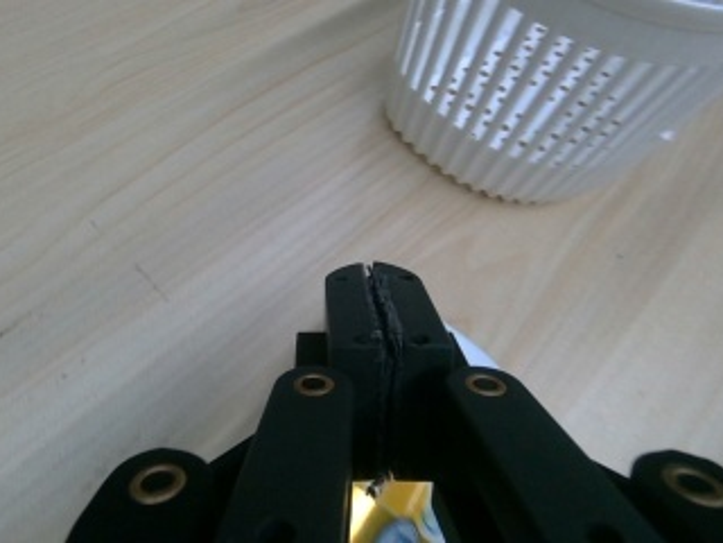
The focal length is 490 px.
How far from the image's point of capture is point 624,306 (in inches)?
8.26

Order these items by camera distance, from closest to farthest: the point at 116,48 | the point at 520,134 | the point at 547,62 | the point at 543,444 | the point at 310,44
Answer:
1. the point at 543,444
2. the point at 547,62
3. the point at 520,134
4. the point at 116,48
5. the point at 310,44

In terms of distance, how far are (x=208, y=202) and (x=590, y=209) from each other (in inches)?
6.62

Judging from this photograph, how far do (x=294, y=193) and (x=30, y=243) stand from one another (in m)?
0.101

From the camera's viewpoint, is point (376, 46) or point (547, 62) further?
point (376, 46)

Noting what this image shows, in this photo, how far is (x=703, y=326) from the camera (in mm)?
213

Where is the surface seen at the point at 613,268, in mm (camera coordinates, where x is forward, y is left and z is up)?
(217, -107, 1)

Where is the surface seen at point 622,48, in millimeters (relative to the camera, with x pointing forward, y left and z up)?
(142, -73, 62)

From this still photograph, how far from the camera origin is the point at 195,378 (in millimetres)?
163

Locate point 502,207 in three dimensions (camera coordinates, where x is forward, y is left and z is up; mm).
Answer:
(220, -61, 28)

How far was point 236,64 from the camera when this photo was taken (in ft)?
0.739

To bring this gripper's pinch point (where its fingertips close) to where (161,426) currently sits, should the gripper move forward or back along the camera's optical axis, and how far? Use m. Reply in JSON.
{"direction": "forward", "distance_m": 0.041}

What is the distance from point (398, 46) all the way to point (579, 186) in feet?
0.307

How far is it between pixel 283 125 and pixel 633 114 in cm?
13.4

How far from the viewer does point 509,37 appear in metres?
0.152

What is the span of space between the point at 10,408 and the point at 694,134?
1.069 ft

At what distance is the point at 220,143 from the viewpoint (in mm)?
205

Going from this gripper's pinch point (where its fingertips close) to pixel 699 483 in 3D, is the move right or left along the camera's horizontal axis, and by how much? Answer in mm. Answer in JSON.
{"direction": "right", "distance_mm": 38}

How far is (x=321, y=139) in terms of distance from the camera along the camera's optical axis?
21.6cm

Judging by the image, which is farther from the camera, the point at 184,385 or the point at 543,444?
the point at 184,385

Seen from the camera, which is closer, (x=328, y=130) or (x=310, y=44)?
(x=328, y=130)

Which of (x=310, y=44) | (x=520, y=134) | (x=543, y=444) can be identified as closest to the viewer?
(x=543, y=444)

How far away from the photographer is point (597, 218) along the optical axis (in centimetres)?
22.7

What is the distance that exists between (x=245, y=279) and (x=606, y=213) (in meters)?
0.164

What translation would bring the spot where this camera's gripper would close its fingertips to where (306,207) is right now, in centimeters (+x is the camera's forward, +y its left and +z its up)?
(8.6, 2.4, 3.4)

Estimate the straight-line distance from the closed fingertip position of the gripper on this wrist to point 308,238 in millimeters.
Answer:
86

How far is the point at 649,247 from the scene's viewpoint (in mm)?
226
